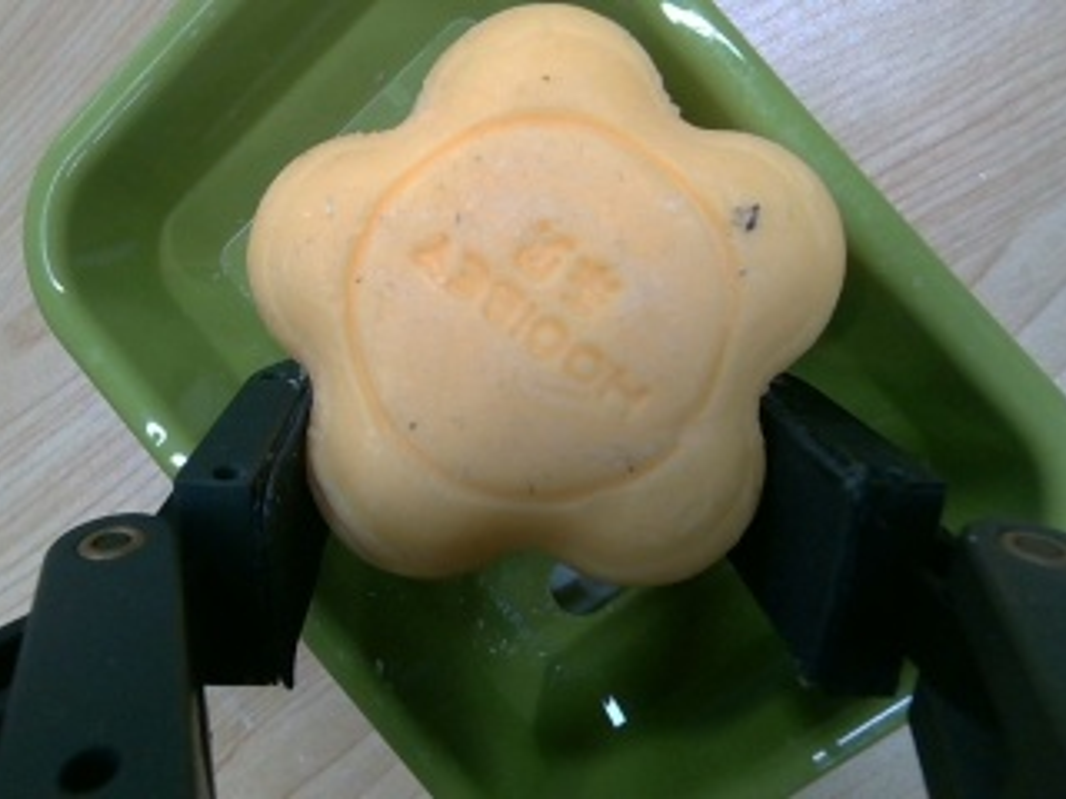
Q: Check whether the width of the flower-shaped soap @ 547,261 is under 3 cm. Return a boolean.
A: false
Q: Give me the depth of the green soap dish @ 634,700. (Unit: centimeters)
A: That's 11.9 cm.
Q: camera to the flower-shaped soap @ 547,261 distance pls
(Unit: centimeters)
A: I'd estimate 6.2 cm.
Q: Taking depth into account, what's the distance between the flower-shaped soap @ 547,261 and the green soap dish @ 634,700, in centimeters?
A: Roughly 8.7 cm in a straight line.
